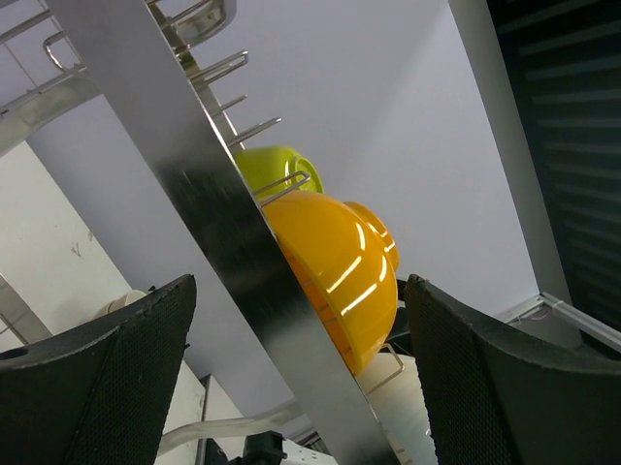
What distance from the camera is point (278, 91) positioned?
33.06 inches

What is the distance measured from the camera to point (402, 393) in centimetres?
20.8

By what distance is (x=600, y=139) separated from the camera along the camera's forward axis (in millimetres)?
2163

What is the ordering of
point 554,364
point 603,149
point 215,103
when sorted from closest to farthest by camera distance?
point 554,364 → point 215,103 → point 603,149

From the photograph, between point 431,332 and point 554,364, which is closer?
point 554,364

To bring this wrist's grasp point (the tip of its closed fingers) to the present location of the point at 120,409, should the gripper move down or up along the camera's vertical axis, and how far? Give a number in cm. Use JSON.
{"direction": "down", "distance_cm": 1.8}

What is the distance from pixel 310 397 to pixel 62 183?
0.825 metres

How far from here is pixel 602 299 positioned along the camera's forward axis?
3.024 meters

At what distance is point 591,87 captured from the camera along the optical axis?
2026 millimetres

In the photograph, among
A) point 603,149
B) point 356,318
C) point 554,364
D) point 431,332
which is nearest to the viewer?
point 554,364

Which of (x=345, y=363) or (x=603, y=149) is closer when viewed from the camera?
(x=345, y=363)

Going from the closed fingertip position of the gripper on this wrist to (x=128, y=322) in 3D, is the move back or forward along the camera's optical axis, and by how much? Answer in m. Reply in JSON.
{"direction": "back", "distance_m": 0.052}

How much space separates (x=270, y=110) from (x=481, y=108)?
0.526 m

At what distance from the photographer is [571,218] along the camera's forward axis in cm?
278.2

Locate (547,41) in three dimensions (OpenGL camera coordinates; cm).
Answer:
(130.5, 109.9, -211.2)

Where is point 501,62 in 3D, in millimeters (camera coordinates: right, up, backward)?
(1237, 1162, -2511)

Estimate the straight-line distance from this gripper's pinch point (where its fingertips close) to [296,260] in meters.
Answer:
0.032

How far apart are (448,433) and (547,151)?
3.018 m

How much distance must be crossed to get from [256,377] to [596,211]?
2597mm

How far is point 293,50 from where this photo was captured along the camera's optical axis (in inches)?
32.51

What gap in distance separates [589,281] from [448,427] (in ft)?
12.030

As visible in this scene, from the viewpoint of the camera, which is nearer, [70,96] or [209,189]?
[209,189]

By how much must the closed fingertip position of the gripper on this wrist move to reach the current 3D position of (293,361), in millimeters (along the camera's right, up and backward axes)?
(-3, -36, -32)

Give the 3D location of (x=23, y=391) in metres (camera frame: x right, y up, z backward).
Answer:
(-0.048, -0.026, -0.061)

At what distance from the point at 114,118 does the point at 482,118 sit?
85.4 cm

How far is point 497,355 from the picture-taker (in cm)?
7.5

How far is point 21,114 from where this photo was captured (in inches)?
12.35
